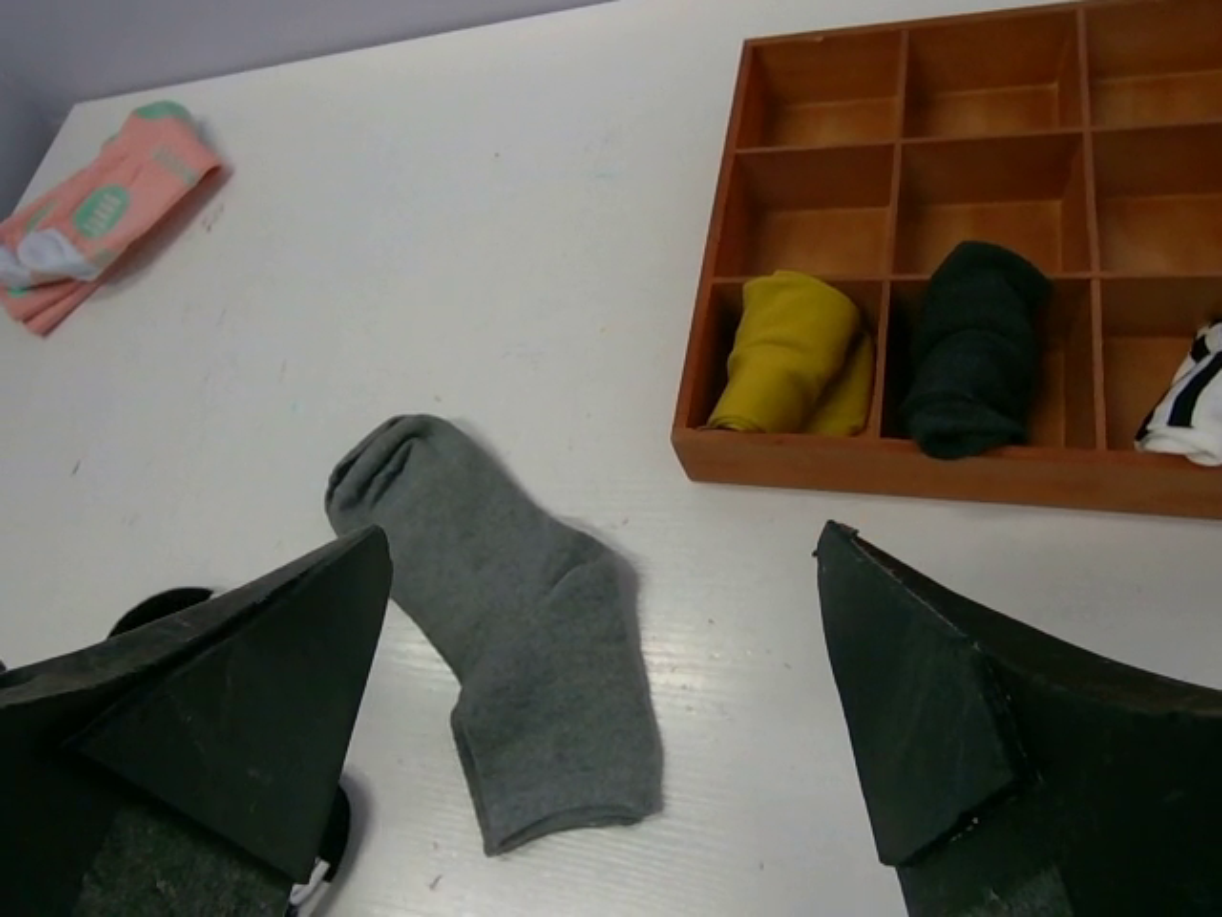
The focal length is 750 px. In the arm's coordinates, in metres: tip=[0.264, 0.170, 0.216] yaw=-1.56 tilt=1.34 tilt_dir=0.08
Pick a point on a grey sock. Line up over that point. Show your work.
Grey sock: pixel (524, 602)
Where the gripper would land: (760, 698)
Error right in the image ~ -0.108 m
Error up in the image ~ 0.047 m
Image right, in the arm's axes = (cos(yaw), sin(yaw)) = (cos(-1.56), sin(-1.56)) = (0.011, -1.000)
Image up, in the arm's axes = (-sin(yaw), cos(yaw)) = (1.000, 0.011)
Move = error right * image right + error up * image up = -0.108 * (0.011, -1.000) + 0.047 * (1.000, 0.011) = (0.046, 0.109) m
New position = tip + move = (0.264, 0.170) + (0.046, 0.109) = (0.310, 0.279) m
Length of the move = sqrt(0.046**2 + 0.109**2) = 0.118 m
Already lined up (within 0.02 m)? 0.118 >= 0.02, so no
